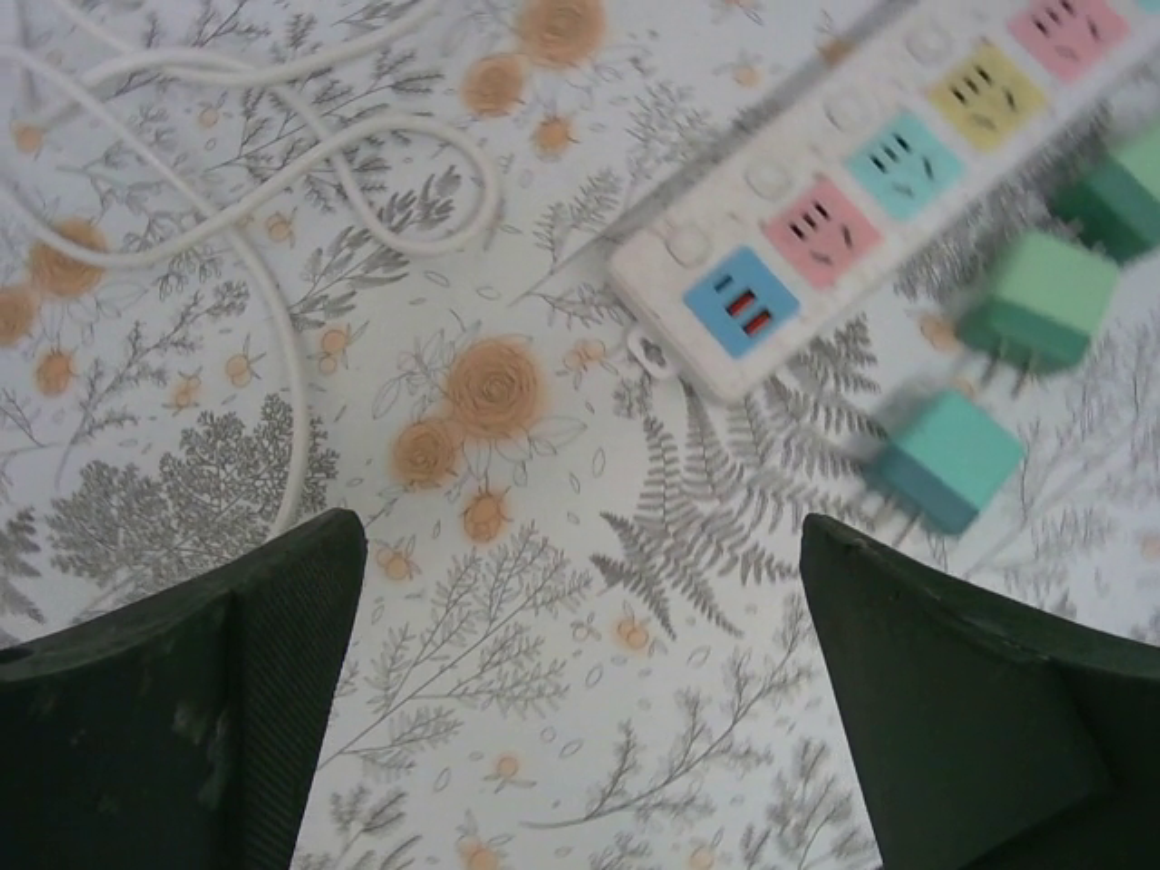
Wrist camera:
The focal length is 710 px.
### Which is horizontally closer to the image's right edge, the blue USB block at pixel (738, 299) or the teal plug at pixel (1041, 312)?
The teal plug

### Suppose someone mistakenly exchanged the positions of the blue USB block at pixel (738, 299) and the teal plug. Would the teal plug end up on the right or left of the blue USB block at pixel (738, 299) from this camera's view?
Left

